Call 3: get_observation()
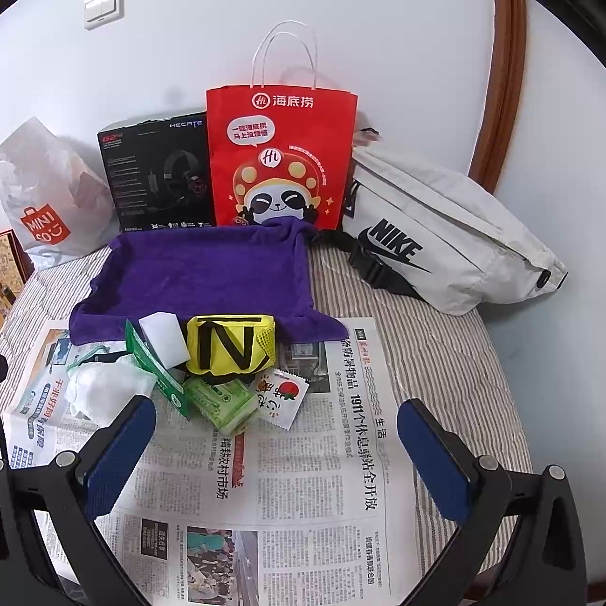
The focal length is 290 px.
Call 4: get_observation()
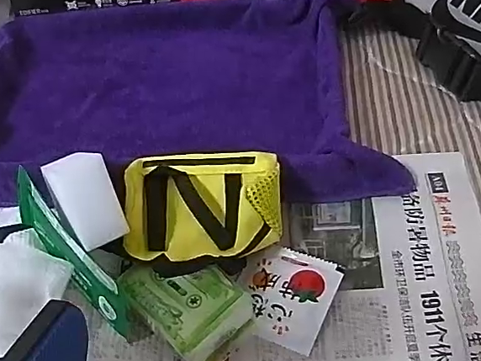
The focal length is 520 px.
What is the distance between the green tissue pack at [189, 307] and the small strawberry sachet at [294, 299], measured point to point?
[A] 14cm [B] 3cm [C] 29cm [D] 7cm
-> D
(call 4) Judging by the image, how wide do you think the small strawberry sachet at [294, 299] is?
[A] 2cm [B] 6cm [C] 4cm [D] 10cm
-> B
